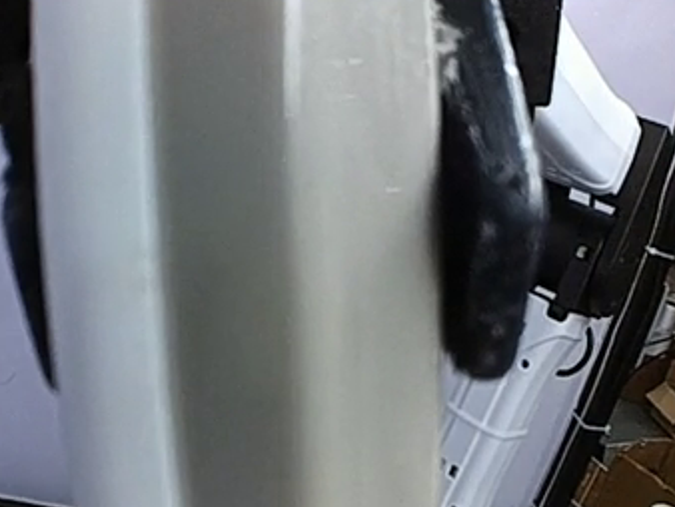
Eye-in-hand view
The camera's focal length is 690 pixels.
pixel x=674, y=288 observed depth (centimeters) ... 66
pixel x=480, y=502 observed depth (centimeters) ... 43
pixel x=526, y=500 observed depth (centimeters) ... 75
